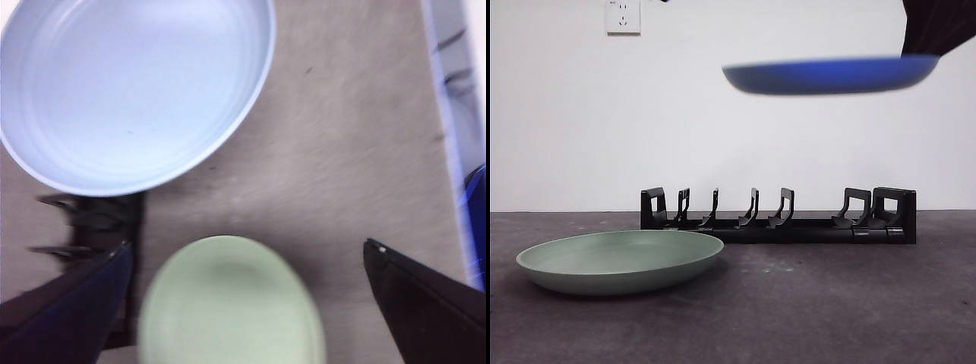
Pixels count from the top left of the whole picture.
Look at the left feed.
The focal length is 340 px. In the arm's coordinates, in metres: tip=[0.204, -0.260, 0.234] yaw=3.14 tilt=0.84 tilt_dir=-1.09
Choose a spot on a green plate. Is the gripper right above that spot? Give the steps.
Green plate: pixel (232, 304)
Spot straight below the gripper: (362, 288)
Offset right in the picture ≈ -0.136 m
Offset up in the picture ≈ -0.011 m
Picture right, in the arm's axes = (cos(yaw), sin(yaw)) = (cos(3.14), sin(3.14)) = (-1.000, 0.002)
Picture up, in the arm's axes = (-sin(yaw), cos(yaw)) = (-0.002, -1.000)
Move = offset right × picture right + offset up × picture up = -0.136 × (-1.000, 0.002) + (-0.011) × (-0.002, -1.000) = (0.136, 0.011) m
Goal = tip + move = (0.204, -0.260) + (0.136, 0.011) = (0.340, -0.249) m
Distance to move = √(0.136² + 0.011²) = 0.136 m
Lined up (within 0.02 m)? 0.136 ≥ 0.02, so no
